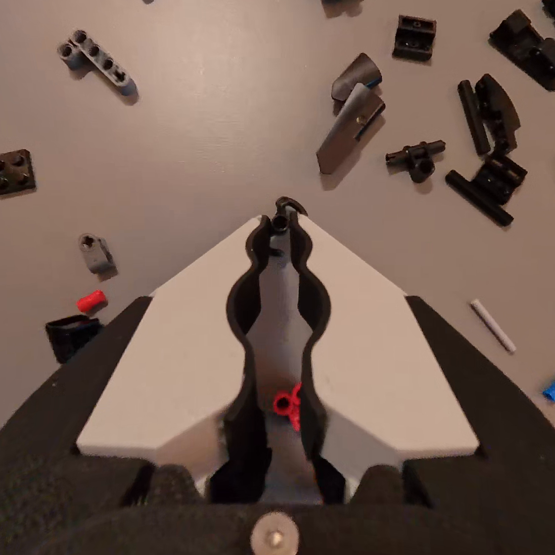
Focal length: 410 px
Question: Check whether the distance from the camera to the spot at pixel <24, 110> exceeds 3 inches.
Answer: Yep

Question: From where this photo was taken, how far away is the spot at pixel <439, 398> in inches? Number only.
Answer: 2.8

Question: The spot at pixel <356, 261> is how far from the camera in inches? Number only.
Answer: 4.2

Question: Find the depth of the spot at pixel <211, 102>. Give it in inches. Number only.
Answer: 6.6

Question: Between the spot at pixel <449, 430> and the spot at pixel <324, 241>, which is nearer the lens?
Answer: spot at pixel <449, 430>

